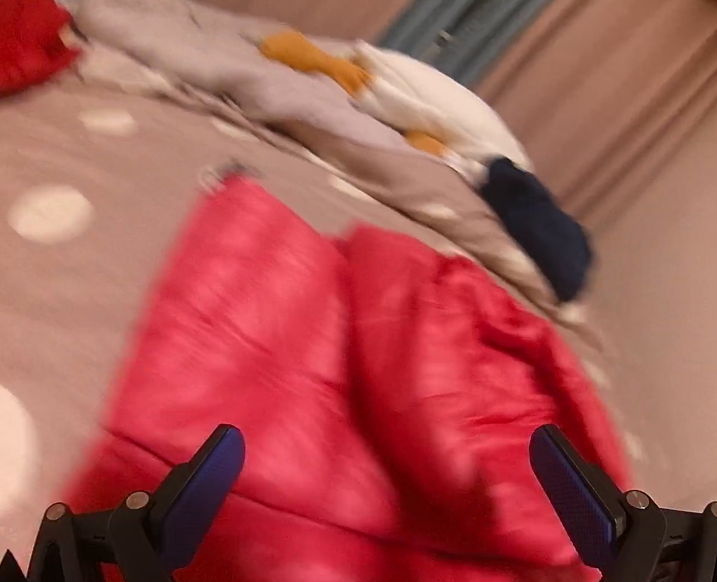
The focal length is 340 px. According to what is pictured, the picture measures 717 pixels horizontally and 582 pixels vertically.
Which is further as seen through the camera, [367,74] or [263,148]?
[367,74]

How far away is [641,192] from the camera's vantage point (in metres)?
1.124

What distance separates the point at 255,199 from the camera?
0.588ft

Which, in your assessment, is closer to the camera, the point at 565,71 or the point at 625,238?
the point at 565,71

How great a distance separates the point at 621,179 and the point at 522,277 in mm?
1104

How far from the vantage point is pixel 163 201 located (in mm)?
250

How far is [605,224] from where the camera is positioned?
126.2 cm

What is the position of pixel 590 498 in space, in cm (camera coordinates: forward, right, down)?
(5.9, 5.6, 5.0)

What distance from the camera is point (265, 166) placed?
38.1 centimetres

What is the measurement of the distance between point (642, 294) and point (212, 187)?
4.448 ft

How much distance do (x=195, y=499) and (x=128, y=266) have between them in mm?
176

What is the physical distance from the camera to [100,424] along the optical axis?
4.74 inches

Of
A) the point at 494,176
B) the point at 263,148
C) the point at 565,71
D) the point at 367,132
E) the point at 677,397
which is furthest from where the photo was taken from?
the point at 565,71

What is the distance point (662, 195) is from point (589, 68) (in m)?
0.615

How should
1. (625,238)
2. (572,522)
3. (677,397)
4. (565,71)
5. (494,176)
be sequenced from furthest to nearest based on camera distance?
(625,238)
(565,71)
(677,397)
(494,176)
(572,522)

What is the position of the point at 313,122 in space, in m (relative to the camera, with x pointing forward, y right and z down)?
(0.451, -0.067, -0.242)

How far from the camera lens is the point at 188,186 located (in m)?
0.282

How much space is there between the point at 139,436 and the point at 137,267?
0.128 meters

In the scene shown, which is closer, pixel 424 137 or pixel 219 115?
pixel 219 115

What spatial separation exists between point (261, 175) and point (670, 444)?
3.888ft

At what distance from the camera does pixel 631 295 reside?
1.009 meters

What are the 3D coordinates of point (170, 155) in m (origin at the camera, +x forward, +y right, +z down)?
(0.299, -0.193, -0.143)

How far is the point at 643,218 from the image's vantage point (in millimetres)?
1071
